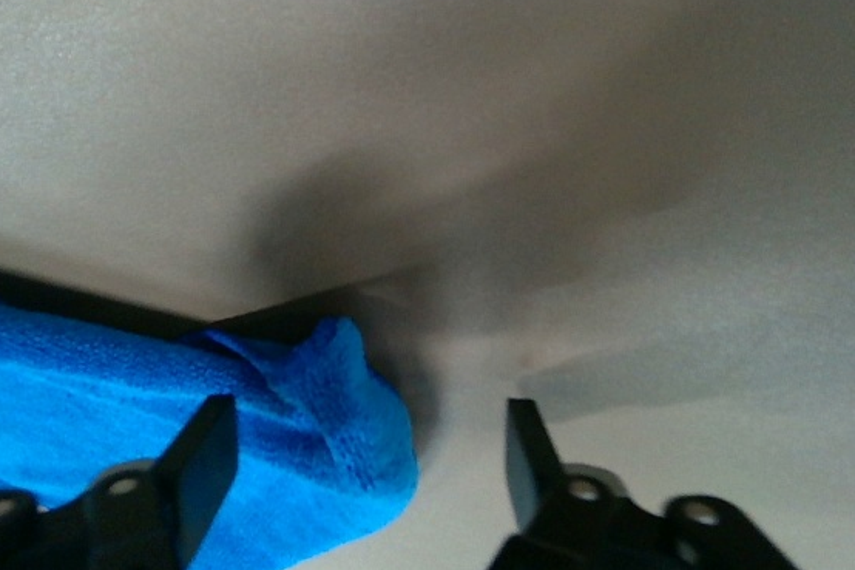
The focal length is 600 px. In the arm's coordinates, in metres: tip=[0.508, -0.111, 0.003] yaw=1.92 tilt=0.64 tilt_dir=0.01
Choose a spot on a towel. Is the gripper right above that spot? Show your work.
Towel: pixel (34, 402)
Going straight down, the gripper lands at: (375, 422)
Gap right in the picture ≈ -0.147 m
Gap up in the picture ≈ -0.061 m (measured in the arm's xy plane; from this camera angle, the point appears above the landing spot)
Picture right, in the arm's axes = (cos(yaw), sin(yaw)) = (cos(1.92), sin(1.92)) = (-0.342, 0.940)
Picture up, in the arm's axes = (-sin(yaw), cos(yaw)) = (-0.940, -0.342)
Move = gap right × picture right + gap up × picture up = -0.147 × (-0.342, 0.940) + (-0.061) × (-0.940, -0.342) = (0.108, -0.117) m
Target = tip + move = (0.508, -0.111) + (0.108, -0.117) = (0.616, -0.228) m
Length of the move = √(0.108² + (-0.117)²) = 0.159 m
Lined up (within 0.02 m)? 0.159 ≥ 0.02, so no
